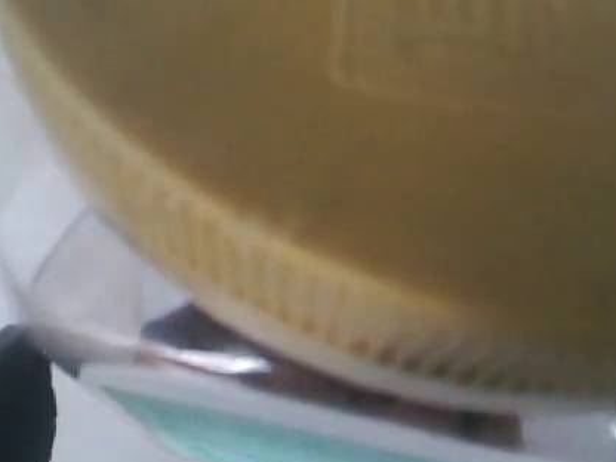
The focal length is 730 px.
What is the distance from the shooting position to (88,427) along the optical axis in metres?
0.189

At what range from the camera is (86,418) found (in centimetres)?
18.9

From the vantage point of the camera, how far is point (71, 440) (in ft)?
0.615

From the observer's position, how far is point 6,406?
10.6 centimetres
